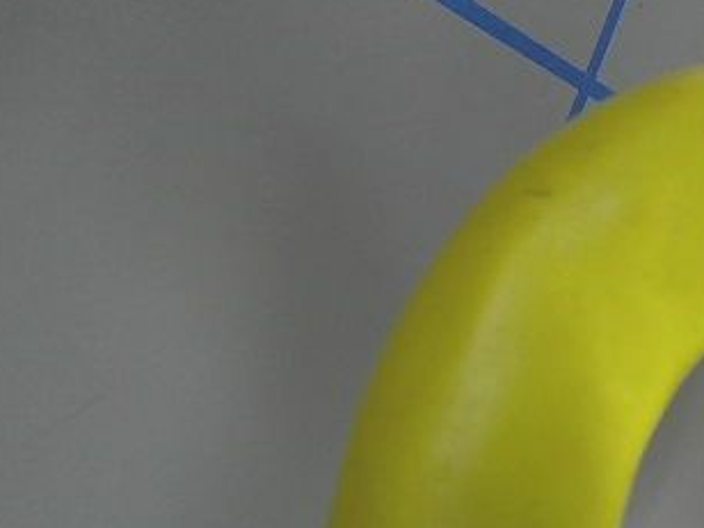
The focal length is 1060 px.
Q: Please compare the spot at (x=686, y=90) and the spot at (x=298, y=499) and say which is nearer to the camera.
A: the spot at (x=686, y=90)
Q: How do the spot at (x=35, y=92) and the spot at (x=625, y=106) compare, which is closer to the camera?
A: the spot at (x=625, y=106)
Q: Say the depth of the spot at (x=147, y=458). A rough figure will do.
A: approx. 472 millimetres
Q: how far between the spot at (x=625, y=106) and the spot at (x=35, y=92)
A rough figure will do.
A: approx. 282 millimetres
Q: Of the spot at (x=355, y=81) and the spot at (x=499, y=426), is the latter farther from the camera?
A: no
